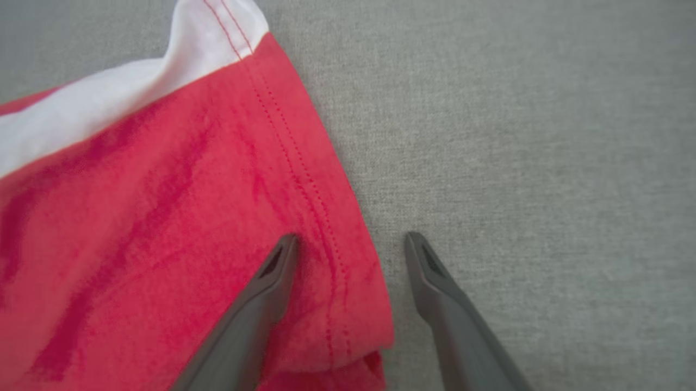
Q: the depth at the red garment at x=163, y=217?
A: Approximately 4 inches
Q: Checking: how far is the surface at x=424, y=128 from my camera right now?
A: Approximately 4 inches
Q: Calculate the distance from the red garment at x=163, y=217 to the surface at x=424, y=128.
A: Approximately 4 inches
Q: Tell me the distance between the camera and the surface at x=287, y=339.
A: Approximately 3 inches
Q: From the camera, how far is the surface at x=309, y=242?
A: Approximately 4 inches
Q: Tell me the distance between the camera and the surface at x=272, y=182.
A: Approximately 4 inches
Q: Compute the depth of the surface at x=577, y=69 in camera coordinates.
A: Approximately 4 inches
